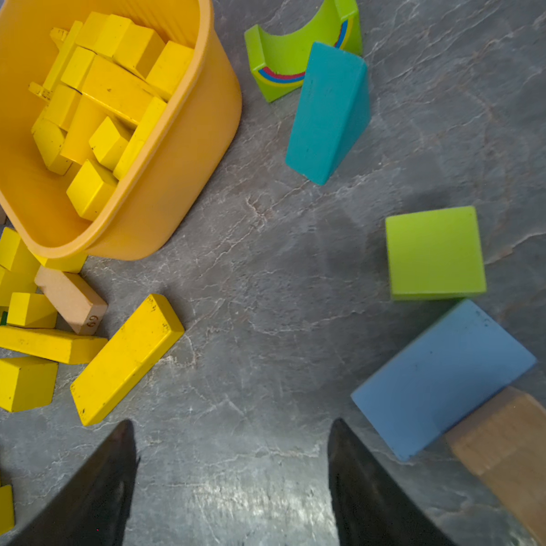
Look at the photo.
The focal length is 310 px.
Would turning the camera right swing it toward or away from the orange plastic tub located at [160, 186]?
Away from
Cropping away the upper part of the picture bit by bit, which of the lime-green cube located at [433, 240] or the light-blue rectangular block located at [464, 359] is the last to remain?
The light-blue rectangular block
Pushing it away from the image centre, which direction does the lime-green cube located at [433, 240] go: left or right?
Right
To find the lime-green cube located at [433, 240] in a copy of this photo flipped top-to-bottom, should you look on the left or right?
Right
